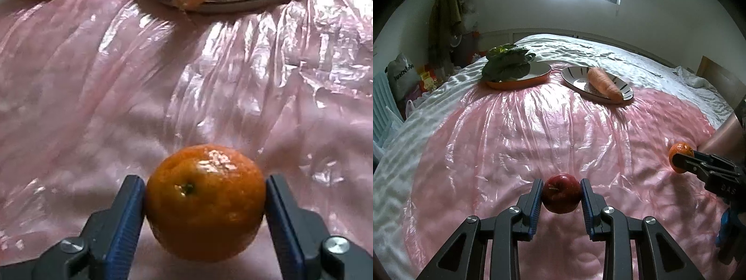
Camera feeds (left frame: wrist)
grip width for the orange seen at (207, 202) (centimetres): 4.0
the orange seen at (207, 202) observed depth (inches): 3.9
